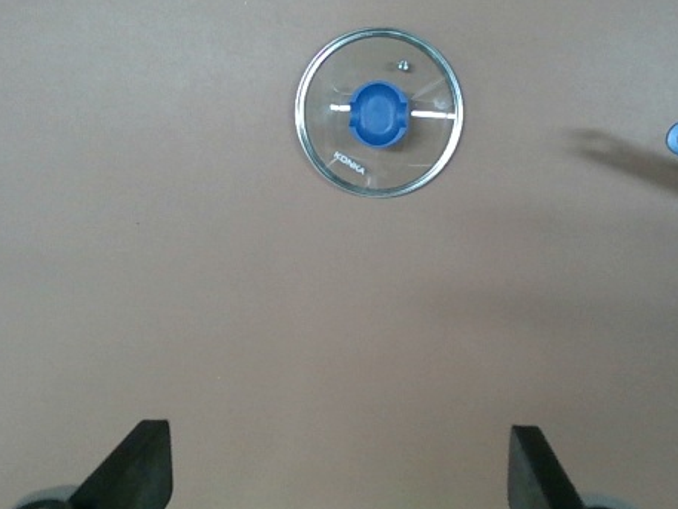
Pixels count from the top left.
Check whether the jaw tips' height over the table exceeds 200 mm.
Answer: Yes.
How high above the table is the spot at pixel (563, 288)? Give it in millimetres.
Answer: Its height is 0 mm.
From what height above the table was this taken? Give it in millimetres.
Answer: The camera is at 614 mm.
